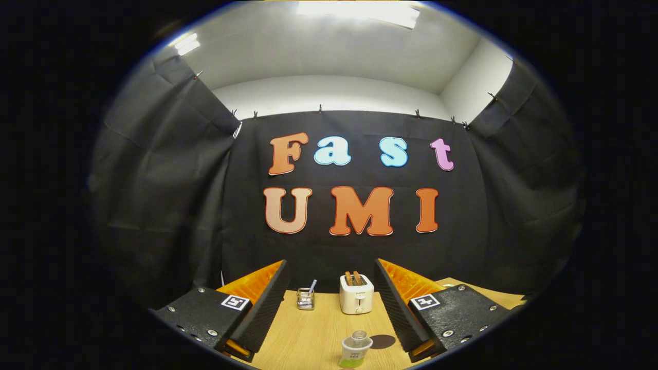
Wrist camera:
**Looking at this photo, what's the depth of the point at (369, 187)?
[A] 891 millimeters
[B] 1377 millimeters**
A

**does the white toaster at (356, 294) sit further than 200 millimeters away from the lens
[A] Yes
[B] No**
A

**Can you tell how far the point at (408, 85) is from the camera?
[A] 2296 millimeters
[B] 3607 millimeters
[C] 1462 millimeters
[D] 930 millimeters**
A

